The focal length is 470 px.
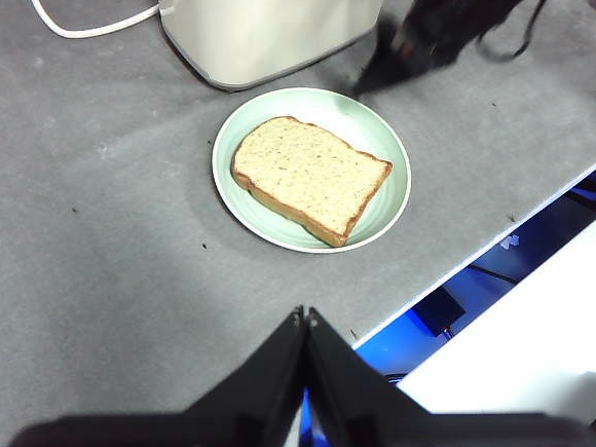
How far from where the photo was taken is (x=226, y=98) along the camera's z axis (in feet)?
1.722

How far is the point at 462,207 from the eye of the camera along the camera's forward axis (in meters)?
0.493

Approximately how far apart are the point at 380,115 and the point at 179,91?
229 millimetres

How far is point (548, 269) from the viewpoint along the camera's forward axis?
468 millimetres

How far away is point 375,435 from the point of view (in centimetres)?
5.5

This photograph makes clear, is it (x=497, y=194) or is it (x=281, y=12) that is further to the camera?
(x=497, y=194)

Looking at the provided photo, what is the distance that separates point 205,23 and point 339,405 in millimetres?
439

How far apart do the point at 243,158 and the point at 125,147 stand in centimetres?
12.3

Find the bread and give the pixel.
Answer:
[309, 178]

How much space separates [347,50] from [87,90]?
305 mm

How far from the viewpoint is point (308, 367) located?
0.110m

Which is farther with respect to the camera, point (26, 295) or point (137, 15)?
point (137, 15)

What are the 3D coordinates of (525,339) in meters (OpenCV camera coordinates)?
(0.210, 0.107, 0.429)

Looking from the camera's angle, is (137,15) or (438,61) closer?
(438,61)

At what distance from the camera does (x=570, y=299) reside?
0.453 m

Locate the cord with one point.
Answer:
[83,32]

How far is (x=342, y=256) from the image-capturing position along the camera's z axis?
0.451 meters

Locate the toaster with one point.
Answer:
(267,24)

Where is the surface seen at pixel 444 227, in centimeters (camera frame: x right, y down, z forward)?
(15.1, 0.4, 47.9)

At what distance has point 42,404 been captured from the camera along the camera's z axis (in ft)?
1.185

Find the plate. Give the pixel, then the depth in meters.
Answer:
(379, 147), 0.504 meters
